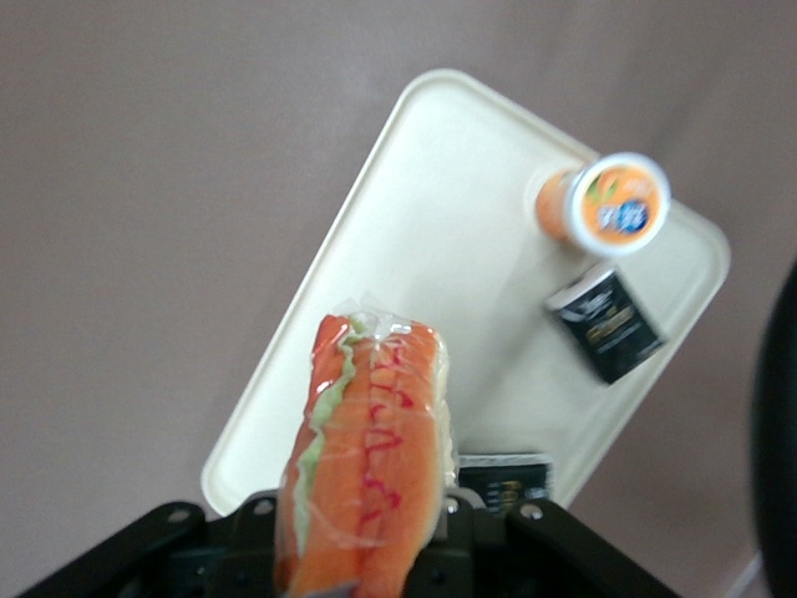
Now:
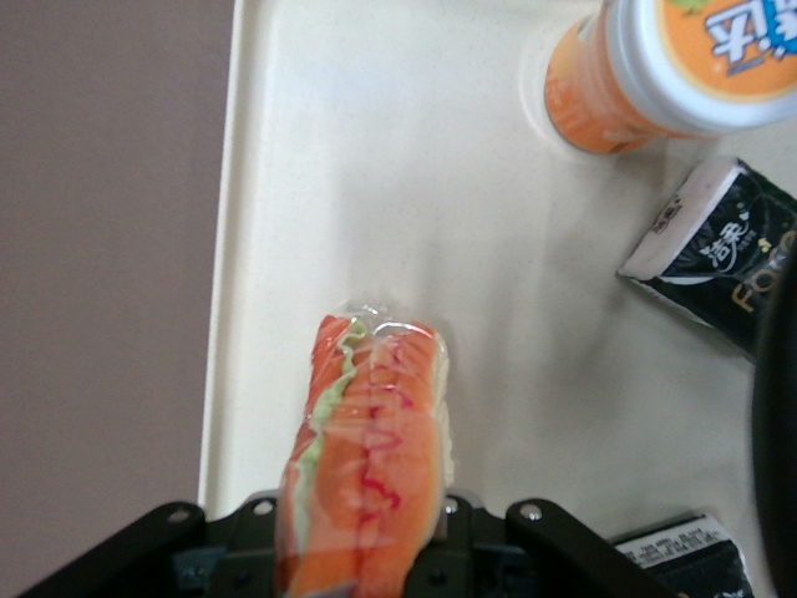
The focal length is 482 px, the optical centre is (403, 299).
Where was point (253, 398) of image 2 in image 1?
[319, 302]
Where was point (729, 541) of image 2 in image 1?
[548, 464]
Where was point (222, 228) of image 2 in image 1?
[343, 203]
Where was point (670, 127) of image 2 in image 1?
[576, 242]
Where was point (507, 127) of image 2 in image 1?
[512, 207]
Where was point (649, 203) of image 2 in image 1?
[570, 271]
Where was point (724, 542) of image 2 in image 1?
[544, 464]
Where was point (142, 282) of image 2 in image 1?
[283, 214]
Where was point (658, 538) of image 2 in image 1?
[513, 456]
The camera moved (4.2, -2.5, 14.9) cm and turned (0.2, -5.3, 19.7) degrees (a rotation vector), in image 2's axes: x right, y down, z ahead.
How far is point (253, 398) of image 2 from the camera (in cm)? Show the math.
Same point in image 1: (319, 302)
Lens distortion: small
Without the rotation = (319, 302) rotated by (-0.2, 5.3, -19.7) degrees = (370, 324)
Disparity in x = 370 − 253 = 117 px
Pixels from centre = 370 − 403 = -33 px
Depth = (focal length × move right − pixels from centre × move ahead) ÷ disparity = (482 × 4.2 − (-33) × 14.9) ÷ 117 = (2024.4 − (-491.7)) ÷ 117 = 2516.1 ÷ 117 = 21.5 cm
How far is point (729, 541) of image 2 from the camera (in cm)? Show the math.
Same point in image 1: (548, 464)
Lens distortion: small
Without the rotation = (548, 464) rotated by (-0.2, 5.3, -19.7) degrees = (648, 404)
Disparity in y = 404 − 541 = -137 px
Pixels from centre = 404 − 299 = 105 px
Depth = (focal length × move down − pixels from centre × move ahead) ÷ disparity = (482 × (-2.5) − 105 × 14.9) ÷ (-137) = (-1205 − 1564.5) ÷ (-137) = -2769.5 ÷ (-137) = 20.2 cm
